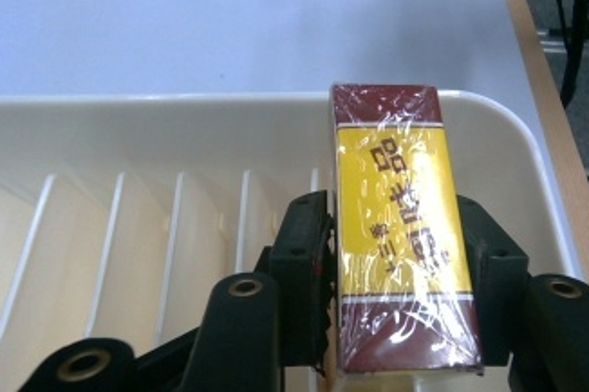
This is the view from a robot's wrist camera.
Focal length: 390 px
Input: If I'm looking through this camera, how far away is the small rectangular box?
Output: Roughly 6.3cm
